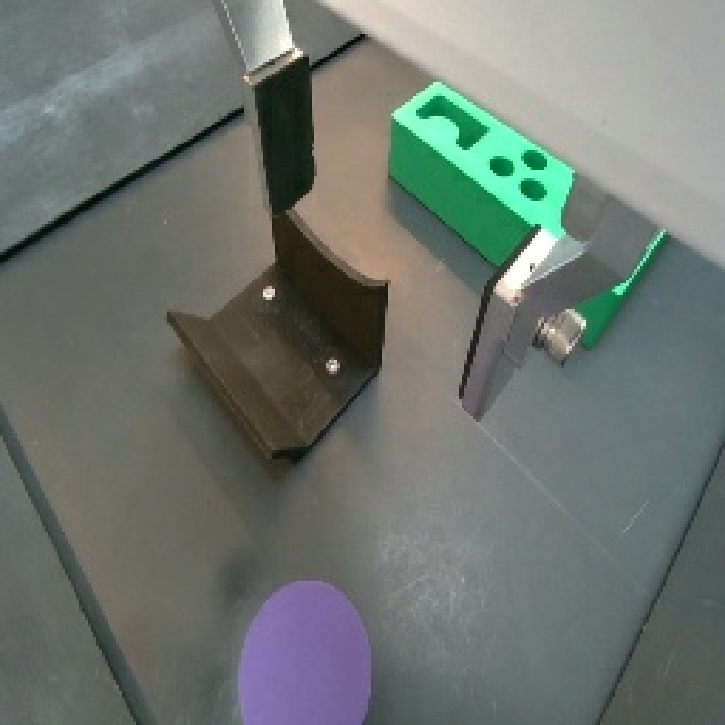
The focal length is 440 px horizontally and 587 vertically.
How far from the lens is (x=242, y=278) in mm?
386

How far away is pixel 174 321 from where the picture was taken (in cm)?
31.6

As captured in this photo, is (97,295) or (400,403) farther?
(97,295)

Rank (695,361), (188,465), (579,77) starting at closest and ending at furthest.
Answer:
(579,77)
(188,465)
(695,361)

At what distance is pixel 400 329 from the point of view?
364 millimetres

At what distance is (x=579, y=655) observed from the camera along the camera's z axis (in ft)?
0.85

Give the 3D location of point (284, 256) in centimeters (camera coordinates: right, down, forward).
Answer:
(-5.8, -6.6, 36.6)

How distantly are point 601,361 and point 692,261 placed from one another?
14.2 centimetres

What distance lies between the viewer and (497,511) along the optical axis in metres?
0.30

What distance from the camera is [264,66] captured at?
0.423 feet

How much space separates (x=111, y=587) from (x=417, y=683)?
191 mm

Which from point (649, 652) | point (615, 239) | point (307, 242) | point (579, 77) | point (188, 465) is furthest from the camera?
point (307, 242)

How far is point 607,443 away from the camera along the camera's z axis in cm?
32.2

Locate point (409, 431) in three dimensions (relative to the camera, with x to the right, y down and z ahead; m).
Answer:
(0.040, 0.038, 0.323)

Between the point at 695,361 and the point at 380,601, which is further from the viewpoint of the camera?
the point at 695,361

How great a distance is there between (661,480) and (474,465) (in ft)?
0.43

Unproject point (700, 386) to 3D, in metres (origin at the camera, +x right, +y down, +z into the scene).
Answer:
(0.273, 0.014, 0.345)

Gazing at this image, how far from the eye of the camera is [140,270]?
1.272 feet

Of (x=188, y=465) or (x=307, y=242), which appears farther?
(x=307, y=242)

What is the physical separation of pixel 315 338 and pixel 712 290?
0.35m

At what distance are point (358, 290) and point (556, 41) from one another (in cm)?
24.4

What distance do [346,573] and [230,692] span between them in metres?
0.08

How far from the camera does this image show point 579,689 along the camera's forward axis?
0.826ft
